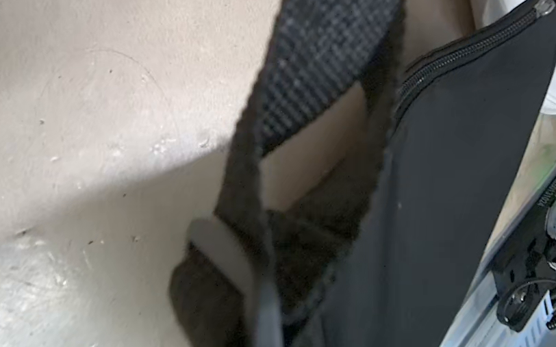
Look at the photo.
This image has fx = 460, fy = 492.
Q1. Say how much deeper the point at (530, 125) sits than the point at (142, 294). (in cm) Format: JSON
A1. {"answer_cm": 12.0}

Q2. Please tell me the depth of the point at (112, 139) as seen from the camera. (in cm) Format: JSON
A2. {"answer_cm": 18.5}

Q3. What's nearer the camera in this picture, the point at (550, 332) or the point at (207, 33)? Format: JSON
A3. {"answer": "point at (207, 33)"}

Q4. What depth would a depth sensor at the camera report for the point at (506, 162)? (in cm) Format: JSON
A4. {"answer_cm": 32.8}

